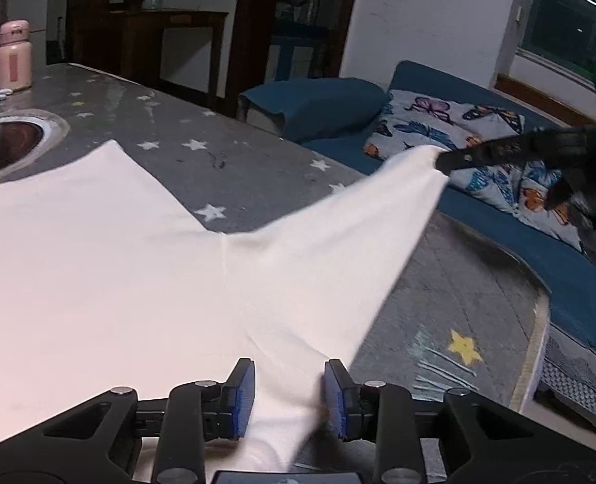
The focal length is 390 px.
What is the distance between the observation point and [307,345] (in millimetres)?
189

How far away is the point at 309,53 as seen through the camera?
3.17 meters

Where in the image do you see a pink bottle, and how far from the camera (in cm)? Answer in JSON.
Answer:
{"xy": [14, 62], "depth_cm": 53.8}

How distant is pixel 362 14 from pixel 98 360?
203.2 centimetres

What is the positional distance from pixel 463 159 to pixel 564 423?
3.630 feet

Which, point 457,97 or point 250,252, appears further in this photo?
point 457,97

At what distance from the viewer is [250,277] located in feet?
0.71

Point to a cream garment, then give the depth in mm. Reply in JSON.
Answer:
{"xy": [45, 284], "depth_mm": 186}

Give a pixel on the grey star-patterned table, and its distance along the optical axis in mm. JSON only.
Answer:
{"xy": [246, 170], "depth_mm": 364}

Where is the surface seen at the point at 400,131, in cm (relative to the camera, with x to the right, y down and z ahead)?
(39.2, -42.9, 139.9)

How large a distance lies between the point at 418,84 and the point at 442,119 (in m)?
0.25

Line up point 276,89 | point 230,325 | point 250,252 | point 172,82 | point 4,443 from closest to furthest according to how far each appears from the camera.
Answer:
point 4,443 → point 230,325 → point 250,252 → point 276,89 → point 172,82

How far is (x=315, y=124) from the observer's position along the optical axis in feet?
4.31

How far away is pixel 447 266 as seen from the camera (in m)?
0.29

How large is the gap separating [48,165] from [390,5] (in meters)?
1.83

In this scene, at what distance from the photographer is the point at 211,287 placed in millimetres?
205

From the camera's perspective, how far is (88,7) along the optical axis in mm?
3228

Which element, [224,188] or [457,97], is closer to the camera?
[224,188]

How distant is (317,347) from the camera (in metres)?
0.19

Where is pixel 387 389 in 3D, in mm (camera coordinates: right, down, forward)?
(26, 41, 101)
